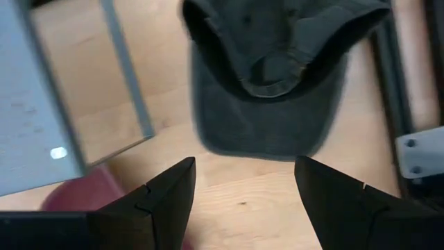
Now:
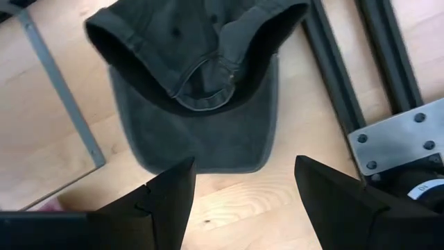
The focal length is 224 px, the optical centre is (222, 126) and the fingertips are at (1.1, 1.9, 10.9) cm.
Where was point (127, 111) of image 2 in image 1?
[198, 87]
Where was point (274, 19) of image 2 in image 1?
[357, 19]
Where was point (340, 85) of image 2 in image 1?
[397, 89]
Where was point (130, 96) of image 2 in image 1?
[202, 73]
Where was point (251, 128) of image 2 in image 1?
[304, 120]
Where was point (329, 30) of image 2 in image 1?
[396, 39]
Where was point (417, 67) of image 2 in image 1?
out of view
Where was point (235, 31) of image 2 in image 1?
[314, 26]
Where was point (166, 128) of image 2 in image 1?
[225, 108]
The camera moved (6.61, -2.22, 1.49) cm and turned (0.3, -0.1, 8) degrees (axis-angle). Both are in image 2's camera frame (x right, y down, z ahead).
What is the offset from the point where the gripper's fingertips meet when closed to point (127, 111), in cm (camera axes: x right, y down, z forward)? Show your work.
Match in image 1: (198, 87)
Lens distortion: small
Without the rotation = (198, 87) rotated by (-0.3, 0.1, -8) degrees = (193, 92)
Disparity in x = 193 − 127 = 66 px
Pixels from centre = 193 − 222 = -29 px
Depth = (focal length × move right − pixels from centre × move ahead) ÷ disparity = (224 × 6.61 − (-29) × 1.49) ÷ 66 = (1480.64 − (-43.21)) ÷ 66 = 1523.85 ÷ 66 = 23.1 cm
Right of the camera ≈ -9.9 cm
Down from the camera ≈ -1.5 cm
Offset = (right, down, depth) − fingertips = (-9.9, -1.5, 23.1) − (1.1, 1.9, 10.9) = (-11.0, -3.4, 12.2) cm
Between the fingers? no
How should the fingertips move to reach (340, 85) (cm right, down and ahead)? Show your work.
Match in image 1: (397, 89)
Lens distortion: small
Without the rotation = (397, 89) rotated by (-0.3, 0.1, -8) degrees = (391, 66)
Disparity in x = 391 − 340 = 51 px
Pixels from centre = 391 − 222 = 169 px
Depth = (focal length × move right − pixels from centre × move ahead) ÷ disparity = (224 × 6.61 − 169 × 1.49) ÷ 51 = (1480.64 − 251.81) ÷ 51 = 1228.83 ÷ 51 = 24.1 cm
Right of the camera = (x − centre x) × depth ÷ focal length = (340 − 222) × 24.1 ÷ 224 = 12.7 cm
Down from the camera = (y − centre y) × depth ÷ focal length = (85 − 126) × 24.1 ÷ 224 = -4.4 cm
Offset = (right, down, depth) − fingertips = (12.7, -4.4, 24.1) − (1.1, 1.9, 10.9) = (11.6, -6.3, 13.2) cm
Between the fingers? no
